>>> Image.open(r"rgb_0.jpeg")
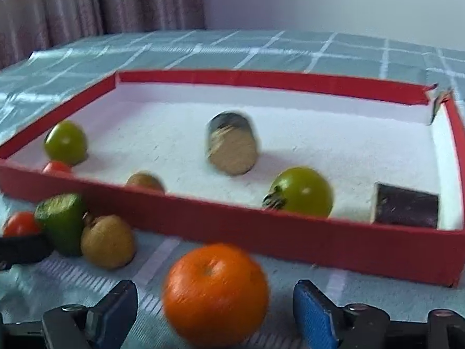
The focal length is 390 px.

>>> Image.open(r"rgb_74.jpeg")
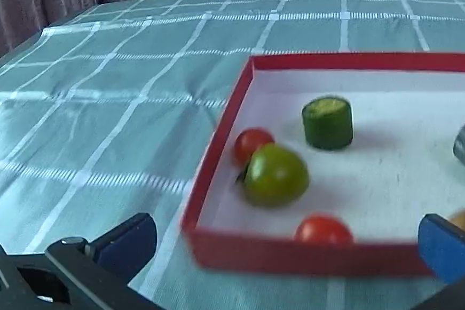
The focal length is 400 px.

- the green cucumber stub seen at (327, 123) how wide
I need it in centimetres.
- ~3.2 cm
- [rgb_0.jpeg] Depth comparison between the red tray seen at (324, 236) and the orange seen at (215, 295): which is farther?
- the red tray
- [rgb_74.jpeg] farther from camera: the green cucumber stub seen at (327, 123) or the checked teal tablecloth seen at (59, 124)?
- the checked teal tablecloth
